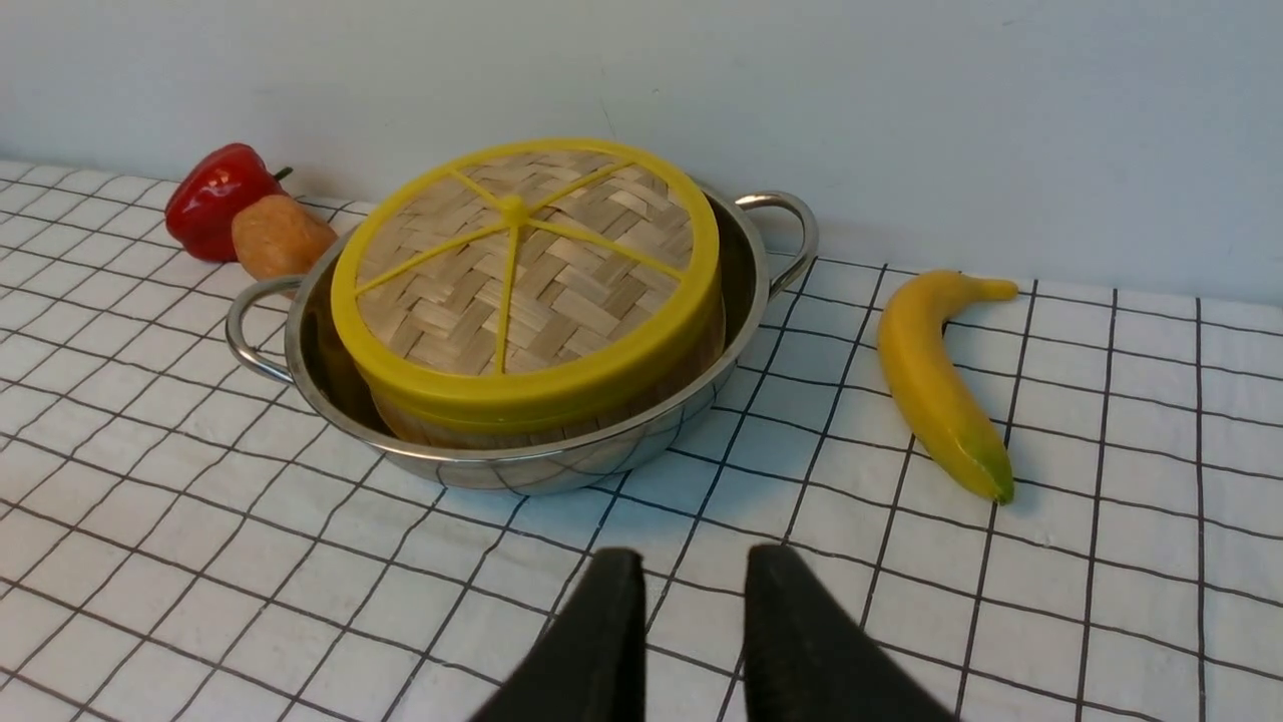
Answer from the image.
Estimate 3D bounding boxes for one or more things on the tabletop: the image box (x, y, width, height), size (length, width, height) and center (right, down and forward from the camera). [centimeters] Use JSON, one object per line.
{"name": "yellow banana", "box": [878, 270, 139, 234], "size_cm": [17.0, 7.5, 3.4], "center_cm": [17.3, 0.6, 51.9]}
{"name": "silver metal pot", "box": [226, 189, 592, 305], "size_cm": [33.8, 17.9, 7.5], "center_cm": [-5.6, 1.0, 52.4]}

